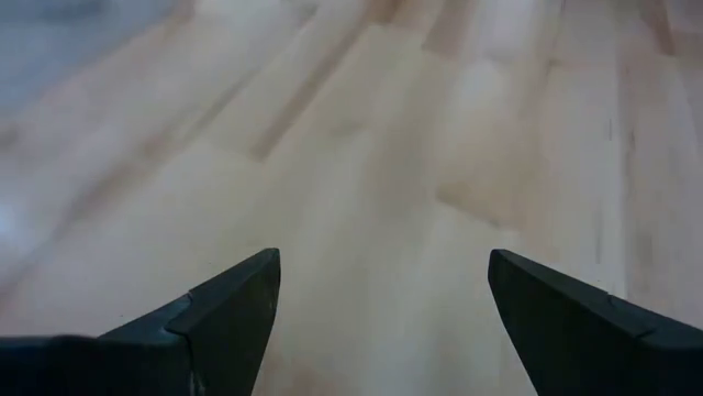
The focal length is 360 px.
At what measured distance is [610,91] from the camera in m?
0.239

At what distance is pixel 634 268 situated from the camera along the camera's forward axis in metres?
0.161

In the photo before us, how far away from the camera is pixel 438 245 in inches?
6.41

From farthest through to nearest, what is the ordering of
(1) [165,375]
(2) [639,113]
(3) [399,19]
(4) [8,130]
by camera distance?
(3) [399,19] → (2) [639,113] → (4) [8,130] → (1) [165,375]

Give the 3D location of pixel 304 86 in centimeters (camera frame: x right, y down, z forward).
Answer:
(-3.1, -7.2, 22.3)

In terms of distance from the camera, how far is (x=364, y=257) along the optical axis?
0.516 feet

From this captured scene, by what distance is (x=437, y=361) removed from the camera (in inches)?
5.27

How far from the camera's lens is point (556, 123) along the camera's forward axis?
21.7cm

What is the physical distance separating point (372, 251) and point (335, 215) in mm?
25

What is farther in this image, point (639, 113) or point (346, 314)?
point (639, 113)

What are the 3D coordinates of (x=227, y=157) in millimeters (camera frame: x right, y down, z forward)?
(-66, -23, 186)

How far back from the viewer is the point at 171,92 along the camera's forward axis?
212mm

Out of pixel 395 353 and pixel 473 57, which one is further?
pixel 473 57

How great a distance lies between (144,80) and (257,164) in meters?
0.102

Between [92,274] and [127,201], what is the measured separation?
0.037m

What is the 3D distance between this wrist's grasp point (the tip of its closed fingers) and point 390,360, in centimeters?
4.7

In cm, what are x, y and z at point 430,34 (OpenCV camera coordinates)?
(5.7, -12.6, 26.7)

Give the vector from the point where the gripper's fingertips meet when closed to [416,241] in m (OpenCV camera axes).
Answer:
(0.018, -0.001, 0.054)

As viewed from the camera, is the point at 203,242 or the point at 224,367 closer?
the point at 224,367

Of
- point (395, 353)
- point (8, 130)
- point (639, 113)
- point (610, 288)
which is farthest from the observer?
point (639, 113)

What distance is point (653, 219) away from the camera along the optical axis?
0.178 m

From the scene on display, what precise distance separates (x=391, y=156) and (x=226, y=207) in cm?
8.8

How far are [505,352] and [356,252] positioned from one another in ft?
0.234

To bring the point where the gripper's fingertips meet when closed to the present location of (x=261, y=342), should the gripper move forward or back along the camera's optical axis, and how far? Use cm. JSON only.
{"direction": "back", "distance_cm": 1.9}

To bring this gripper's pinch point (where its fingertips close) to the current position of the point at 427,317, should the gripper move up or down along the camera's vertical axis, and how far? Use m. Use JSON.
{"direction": "down", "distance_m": 0.028}

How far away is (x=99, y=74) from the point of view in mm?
218

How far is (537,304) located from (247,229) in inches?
4.78
